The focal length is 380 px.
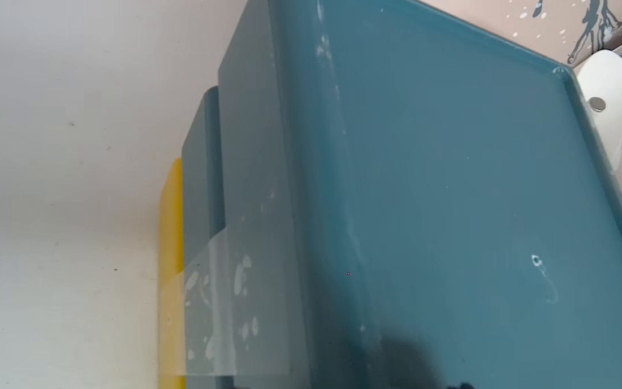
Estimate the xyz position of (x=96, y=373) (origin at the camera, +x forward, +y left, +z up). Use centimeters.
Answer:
(25.3, 13.1, -10.4)

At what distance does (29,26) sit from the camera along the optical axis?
0.308 m

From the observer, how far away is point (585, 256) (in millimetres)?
153

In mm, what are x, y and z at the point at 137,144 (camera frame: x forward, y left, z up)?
(314, 134, 37)

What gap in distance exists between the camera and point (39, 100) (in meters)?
0.293

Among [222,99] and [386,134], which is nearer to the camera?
[386,134]

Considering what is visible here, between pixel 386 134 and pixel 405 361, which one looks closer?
pixel 405 361

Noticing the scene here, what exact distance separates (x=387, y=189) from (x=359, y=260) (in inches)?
1.09

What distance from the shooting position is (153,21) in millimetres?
358

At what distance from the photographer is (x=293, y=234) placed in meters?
0.099

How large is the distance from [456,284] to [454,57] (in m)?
0.093

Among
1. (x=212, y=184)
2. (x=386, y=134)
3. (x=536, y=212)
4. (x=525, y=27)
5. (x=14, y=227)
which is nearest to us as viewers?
(x=386, y=134)

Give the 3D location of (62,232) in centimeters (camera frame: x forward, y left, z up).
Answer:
(27.1, 16.3, -2.3)

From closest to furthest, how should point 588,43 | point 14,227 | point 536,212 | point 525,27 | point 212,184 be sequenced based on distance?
1. point 536,212
2. point 212,184
3. point 14,227
4. point 525,27
5. point 588,43

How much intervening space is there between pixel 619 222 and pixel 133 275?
29.8cm

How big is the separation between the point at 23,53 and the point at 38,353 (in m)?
0.199

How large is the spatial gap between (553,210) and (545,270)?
3.0 cm

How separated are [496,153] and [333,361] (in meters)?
0.107

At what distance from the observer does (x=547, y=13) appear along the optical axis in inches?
23.16

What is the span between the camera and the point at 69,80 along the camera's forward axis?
30.7 cm

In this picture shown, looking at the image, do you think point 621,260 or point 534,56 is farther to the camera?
point 534,56

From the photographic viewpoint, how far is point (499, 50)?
17.6 centimetres

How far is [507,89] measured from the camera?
168mm
